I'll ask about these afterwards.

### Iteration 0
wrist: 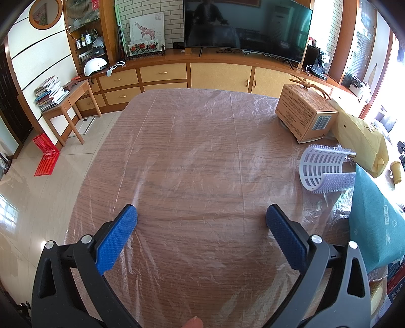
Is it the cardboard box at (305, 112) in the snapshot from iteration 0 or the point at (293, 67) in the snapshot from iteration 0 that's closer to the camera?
the cardboard box at (305, 112) in the snapshot from iteration 0

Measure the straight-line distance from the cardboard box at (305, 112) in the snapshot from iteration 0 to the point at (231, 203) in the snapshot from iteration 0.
around 12.1 centimeters


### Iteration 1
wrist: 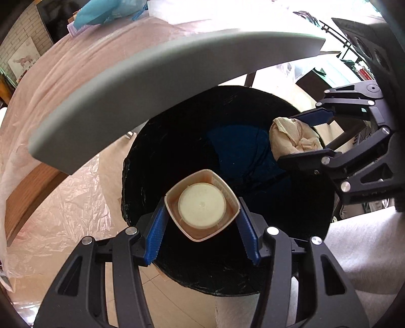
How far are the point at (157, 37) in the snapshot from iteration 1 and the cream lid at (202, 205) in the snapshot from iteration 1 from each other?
around 12.6 centimeters


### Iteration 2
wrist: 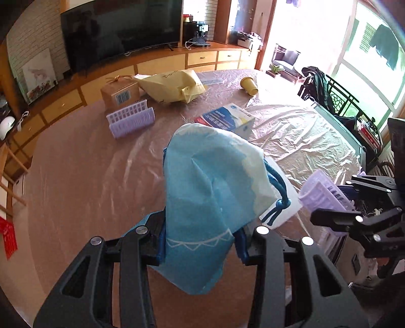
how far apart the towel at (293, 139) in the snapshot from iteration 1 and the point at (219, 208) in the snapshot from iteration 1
around 9.5 centimeters

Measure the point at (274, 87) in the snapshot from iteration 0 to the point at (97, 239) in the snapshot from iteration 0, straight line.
around 159.1 centimeters


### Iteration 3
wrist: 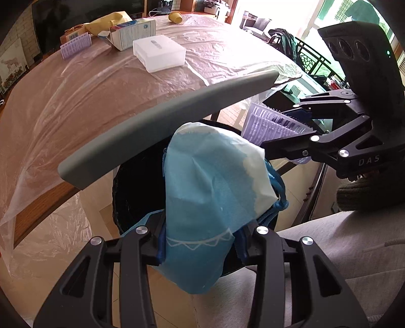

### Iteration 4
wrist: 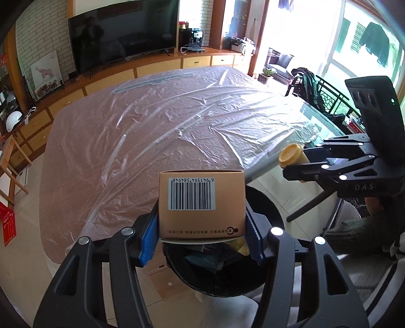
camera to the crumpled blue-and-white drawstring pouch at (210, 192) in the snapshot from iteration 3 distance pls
around 8.0 centimeters

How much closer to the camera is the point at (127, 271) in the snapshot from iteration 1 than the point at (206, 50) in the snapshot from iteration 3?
16.0 centimeters

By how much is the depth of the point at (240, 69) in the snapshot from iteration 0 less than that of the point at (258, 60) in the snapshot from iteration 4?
91.5 centimeters

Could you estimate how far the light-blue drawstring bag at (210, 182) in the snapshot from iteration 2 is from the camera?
around 8.5 centimeters

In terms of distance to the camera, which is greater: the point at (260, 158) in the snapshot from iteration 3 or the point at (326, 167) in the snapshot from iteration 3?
the point at (326, 167) in the snapshot from iteration 3

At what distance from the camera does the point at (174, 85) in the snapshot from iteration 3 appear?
around 15.2 centimeters

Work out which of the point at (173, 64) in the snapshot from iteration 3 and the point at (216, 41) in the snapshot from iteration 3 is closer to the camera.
the point at (173, 64) in the snapshot from iteration 3

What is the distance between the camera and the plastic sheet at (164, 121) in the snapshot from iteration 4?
around 28.1 centimeters

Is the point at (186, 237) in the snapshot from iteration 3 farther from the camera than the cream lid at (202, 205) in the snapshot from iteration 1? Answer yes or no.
no

